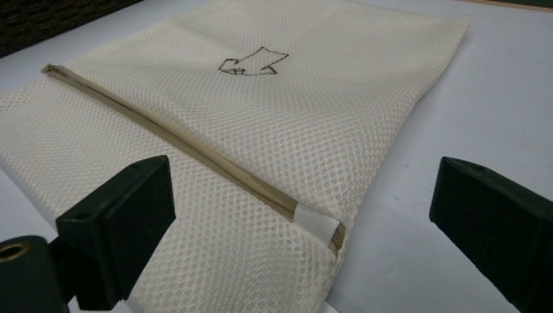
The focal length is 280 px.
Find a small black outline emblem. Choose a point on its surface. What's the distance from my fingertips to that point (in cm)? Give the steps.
Where the fingertips would meet: at (298, 172), depth ≈ 11.2 cm
Small black outline emblem: at (253, 67), depth ≈ 26.4 cm
Forward = object depth - fingertip depth = 26.4 - 11.2 = 15.2 cm
Right of the fingertips ≈ -3.0 cm
Down from the fingertips ≈ -8.9 cm
Total distance = sqrt(forward^2 + right^2 + down^2) = sqrt(15.2^2 + (-3.0)^2 + (-8.9)^2) = 17.9 cm
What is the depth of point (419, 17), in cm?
32.4
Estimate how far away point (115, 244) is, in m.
0.064
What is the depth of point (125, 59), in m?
0.281
